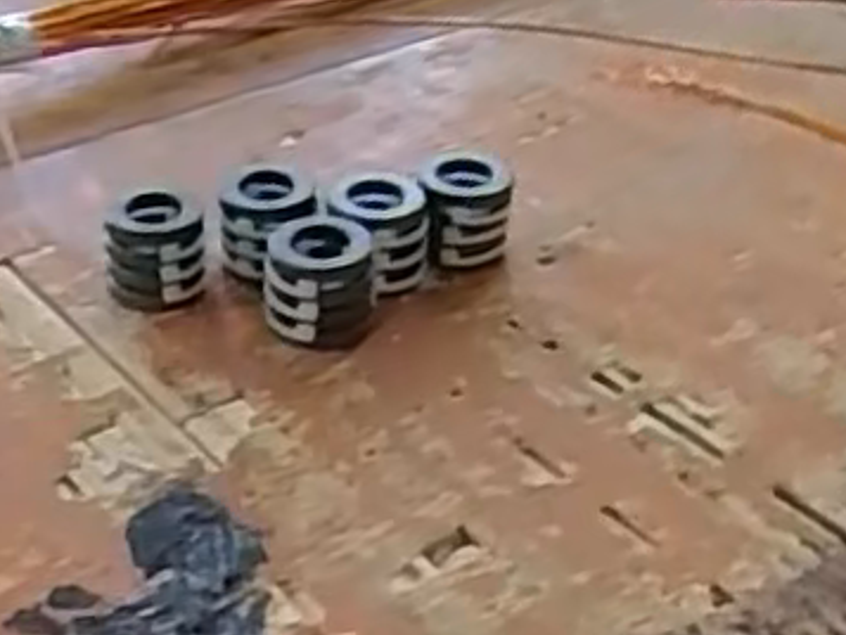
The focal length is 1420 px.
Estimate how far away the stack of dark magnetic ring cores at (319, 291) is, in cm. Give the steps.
Endpoints: (319, 215), (319, 349)
True size ≈ 6.1 cm
Size in the image = 349 − 215 = 134 px
Distance = focal length × true size ÷ size in the image = 1420 × 6.1 ÷ 134 = 64.6 cm
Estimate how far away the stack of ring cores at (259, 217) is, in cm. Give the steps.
Endpoints: (301, 173), (226, 274)
True size ≈ 6.0 cm
Size in the image = √((301 − 226)² + (274 − 173)²) = 126 px
Distance = focal length × true size ÷ size in the image = 1420 × 6.0 ÷ 126 = 67.6 cm
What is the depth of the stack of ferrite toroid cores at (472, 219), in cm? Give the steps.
Endpoints: (466, 152), (466, 272)
True size ≈ 5.8 cm
Size in the image = 272 − 152 = 120 px
Distance = focal length × true size ÷ size in the image = 1420 × 5.8 ÷ 120 = 68.6 cm
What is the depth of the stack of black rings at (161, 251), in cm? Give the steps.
Endpoints: (155, 189), (155, 313)
True size ≈ 5.8 cm
Size in the image = 313 − 189 = 124 px
Distance = focal length × true size ÷ size in the image = 1420 × 5.8 ÷ 124 = 66.4 cm
